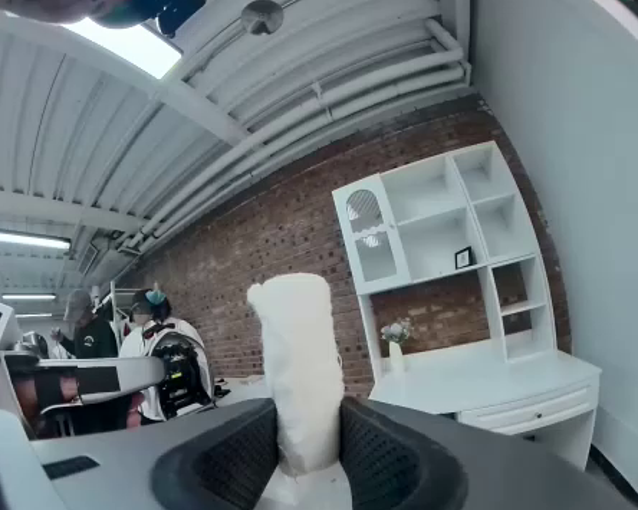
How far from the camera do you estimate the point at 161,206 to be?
2.370 m

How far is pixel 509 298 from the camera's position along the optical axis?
105.1cm

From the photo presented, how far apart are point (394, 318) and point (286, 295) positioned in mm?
1381

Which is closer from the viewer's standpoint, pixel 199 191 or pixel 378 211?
pixel 378 211

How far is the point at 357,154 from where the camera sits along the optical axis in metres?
1.643

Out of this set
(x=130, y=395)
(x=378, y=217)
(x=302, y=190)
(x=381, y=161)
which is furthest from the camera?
(x=302, y=190)

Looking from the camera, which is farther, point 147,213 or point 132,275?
point 132,275

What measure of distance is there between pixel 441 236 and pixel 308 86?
149.0 cm

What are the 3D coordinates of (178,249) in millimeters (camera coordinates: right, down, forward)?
(-1703, -112, 2373)

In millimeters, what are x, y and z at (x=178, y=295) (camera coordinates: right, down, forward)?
(-1662, 437, 2253)

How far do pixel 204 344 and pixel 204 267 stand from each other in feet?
2.653

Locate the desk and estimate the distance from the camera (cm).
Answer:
[489,384], 67.9 cm

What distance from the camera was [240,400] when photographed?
1123mm

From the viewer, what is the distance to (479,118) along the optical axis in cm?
130.6

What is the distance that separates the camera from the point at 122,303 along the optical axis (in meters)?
1.997

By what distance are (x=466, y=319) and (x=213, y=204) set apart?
8.080 ft

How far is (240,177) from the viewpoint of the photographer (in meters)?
1.872

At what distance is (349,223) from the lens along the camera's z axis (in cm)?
123.4
